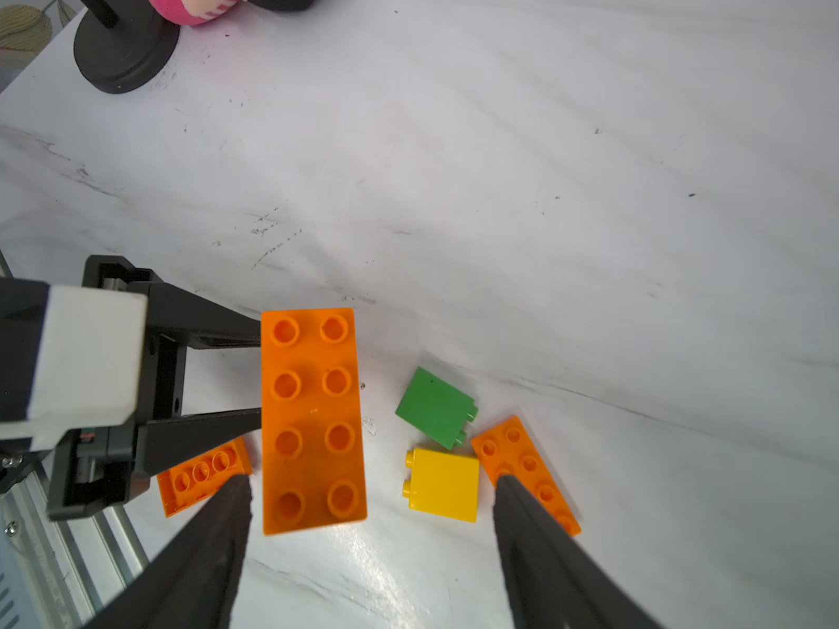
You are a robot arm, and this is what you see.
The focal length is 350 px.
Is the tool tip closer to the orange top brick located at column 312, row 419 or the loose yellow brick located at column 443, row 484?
That would be the orange top brick.

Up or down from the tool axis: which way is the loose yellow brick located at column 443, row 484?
Move down.

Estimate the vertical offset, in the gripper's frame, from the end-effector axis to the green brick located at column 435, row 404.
The up/down move of the end effector in its own frame that lines it up with the green brick located at column 435, row 404 is 6.0 cm down.

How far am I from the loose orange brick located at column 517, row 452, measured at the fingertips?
approx 14.2 cm

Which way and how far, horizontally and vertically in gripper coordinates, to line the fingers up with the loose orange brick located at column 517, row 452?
Go 8.4 cm to the right and 7.7 cm down.

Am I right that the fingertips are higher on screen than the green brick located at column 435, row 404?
No.

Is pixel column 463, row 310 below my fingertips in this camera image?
No.

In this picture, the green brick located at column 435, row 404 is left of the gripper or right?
Confirmed: right.

